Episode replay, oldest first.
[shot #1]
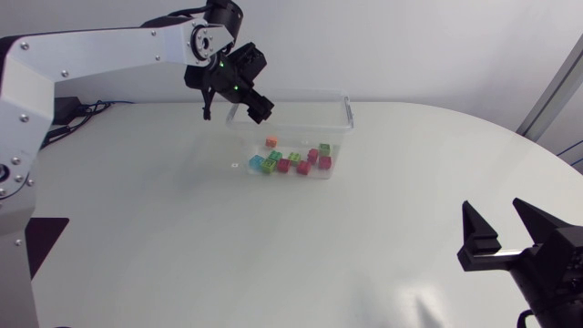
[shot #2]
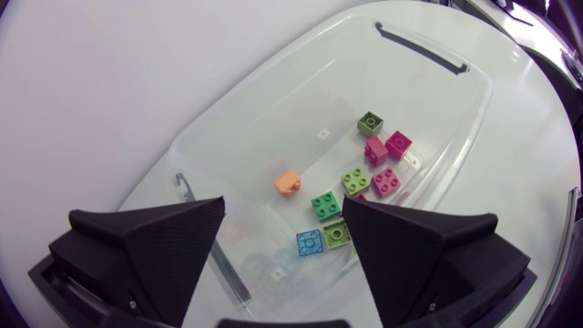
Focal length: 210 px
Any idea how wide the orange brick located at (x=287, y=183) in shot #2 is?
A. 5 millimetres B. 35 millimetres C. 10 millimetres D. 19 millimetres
B
